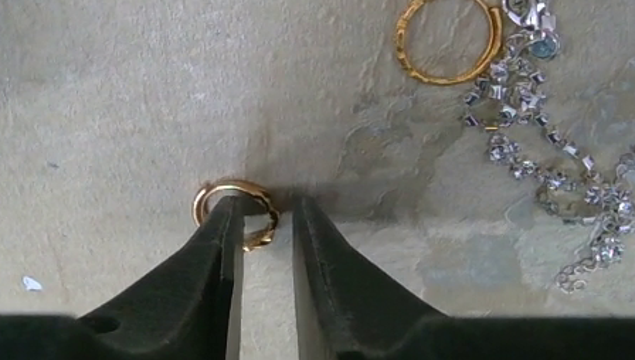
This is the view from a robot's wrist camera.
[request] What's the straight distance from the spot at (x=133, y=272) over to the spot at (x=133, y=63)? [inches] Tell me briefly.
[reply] roughly 2.5 in
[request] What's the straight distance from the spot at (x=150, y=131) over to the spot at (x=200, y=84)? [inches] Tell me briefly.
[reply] roughly 0.7 in
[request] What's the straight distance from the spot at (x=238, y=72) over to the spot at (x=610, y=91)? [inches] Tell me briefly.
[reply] roughly 3.1 in
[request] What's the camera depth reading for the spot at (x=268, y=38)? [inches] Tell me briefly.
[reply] 5.1 in.
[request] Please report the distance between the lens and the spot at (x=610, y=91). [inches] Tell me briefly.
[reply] Approximately 5.1 in.
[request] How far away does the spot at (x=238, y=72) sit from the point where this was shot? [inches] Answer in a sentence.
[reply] The depth is 5.2 in.
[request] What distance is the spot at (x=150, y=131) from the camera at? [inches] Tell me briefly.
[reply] About 5.6 in from the camera.
